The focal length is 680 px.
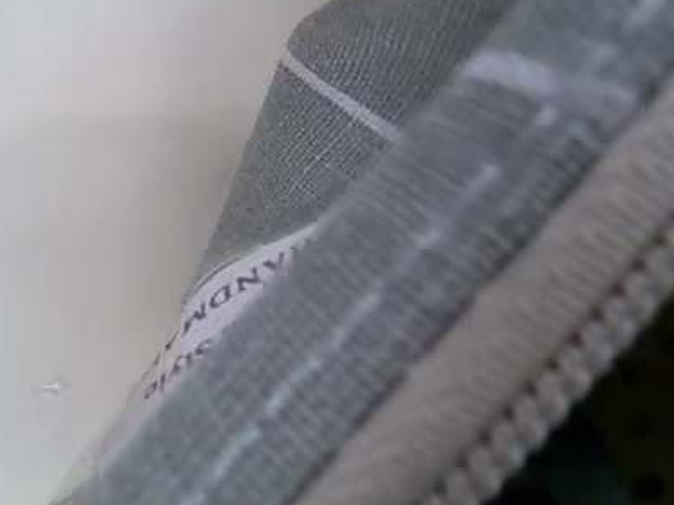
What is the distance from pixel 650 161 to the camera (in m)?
0.040

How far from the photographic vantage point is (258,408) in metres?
0.041

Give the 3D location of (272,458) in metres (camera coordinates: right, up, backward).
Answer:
(-0.004, -0.012, -0.040)

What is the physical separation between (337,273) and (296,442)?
1.1 centimetres

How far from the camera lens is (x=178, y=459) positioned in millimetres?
42

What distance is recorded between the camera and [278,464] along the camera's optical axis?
0.040 meters

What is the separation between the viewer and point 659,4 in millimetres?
38

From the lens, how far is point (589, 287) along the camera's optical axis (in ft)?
0.135

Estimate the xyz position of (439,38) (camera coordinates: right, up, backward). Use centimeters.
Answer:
(1.1, 2.4, -7.4)

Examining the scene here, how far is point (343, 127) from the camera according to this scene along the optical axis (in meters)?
0.078

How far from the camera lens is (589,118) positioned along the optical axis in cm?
3.9

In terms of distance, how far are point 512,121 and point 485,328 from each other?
1.2 centimetres

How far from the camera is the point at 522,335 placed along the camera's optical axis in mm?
41

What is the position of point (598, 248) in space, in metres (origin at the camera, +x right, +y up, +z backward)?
(0.015, 0.000, -0.041)
